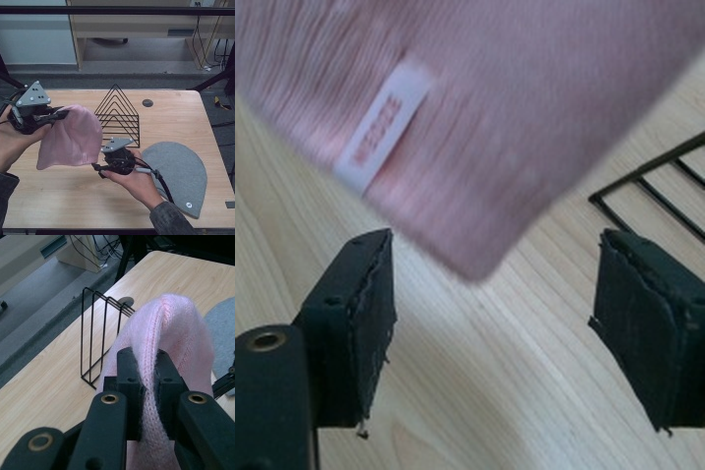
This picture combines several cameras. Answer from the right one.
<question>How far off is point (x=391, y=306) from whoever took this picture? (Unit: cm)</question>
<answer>10.5</answer>
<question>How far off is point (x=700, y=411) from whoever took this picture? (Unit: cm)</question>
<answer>7.3</answer>
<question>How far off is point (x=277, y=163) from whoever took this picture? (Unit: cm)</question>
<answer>27.3</answer>
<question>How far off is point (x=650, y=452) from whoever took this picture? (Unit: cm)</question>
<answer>18.1</answer>
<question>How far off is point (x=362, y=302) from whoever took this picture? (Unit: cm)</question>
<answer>7.7</answer>
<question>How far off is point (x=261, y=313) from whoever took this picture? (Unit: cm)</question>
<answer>21.5</answer>
